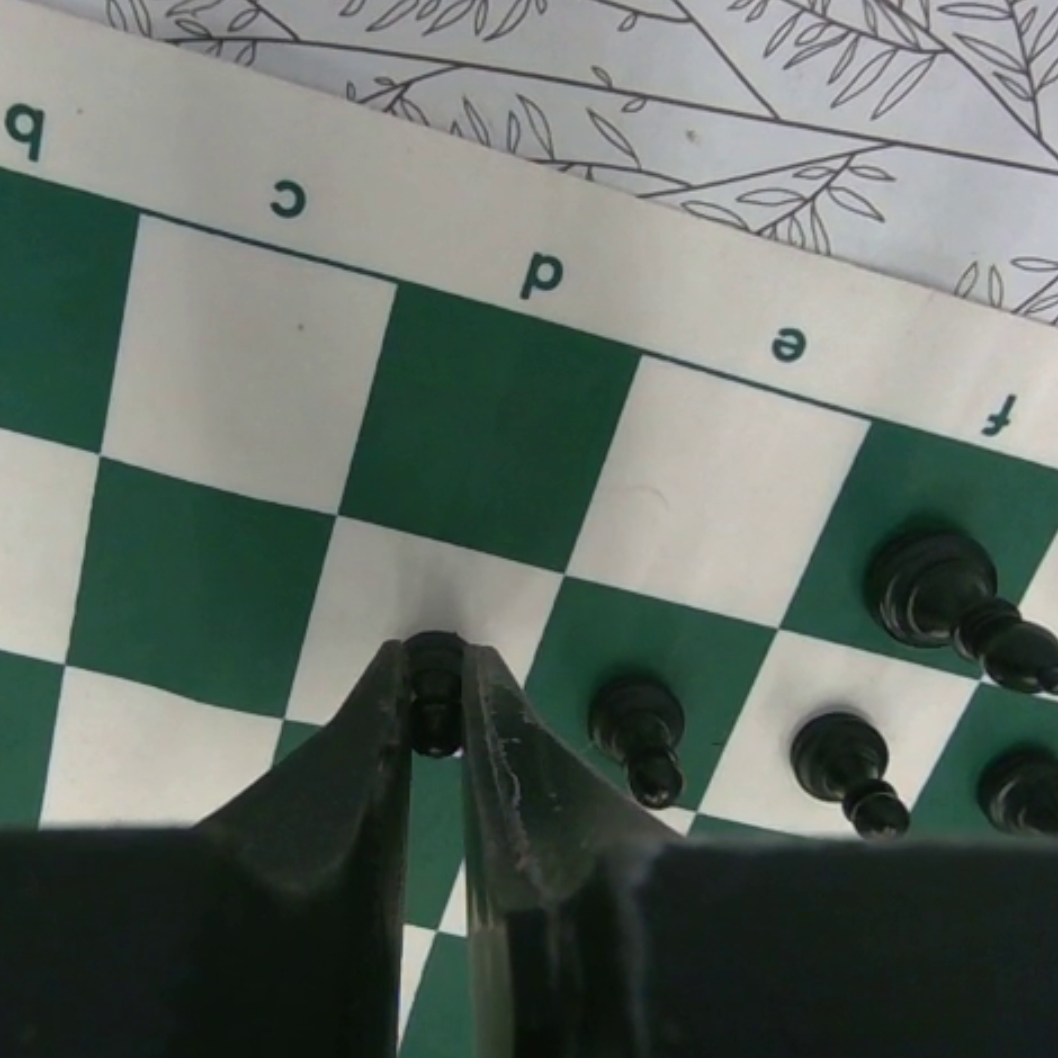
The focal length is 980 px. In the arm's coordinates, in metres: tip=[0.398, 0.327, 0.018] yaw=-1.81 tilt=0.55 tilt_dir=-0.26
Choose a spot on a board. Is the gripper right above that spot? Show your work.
Board: pixel (75, 381)
Where the gripper would land: (440, 664)
Error right in the image ≈ -0.054 m
Error up in the image ≈ 0.043 m
Image right, in the arm's axes = (cos(yaw), sin(yaw)) = (cos(-1.81), sin(-1.81)) = (-0.237, -0.972)
Image up, in the arm's axes = (-sin(yaw), cos(yaw)) = (0.972, -0.237)
Move = error right · image right + error up · image up = -0.054 · (-0.237, -0.972) + 0.043 · (0.972, -0.237) = (0.055, 0.042) m
New position = tip + move = (0.398, 0.327) + (0.055, 0.042) = (0.453, 0.369) m
Distance to move = √(0.055² + 0.042²) = 0.069 m
Lined up (within 0.02 m)? 0.069 ≥ 0.02, so no
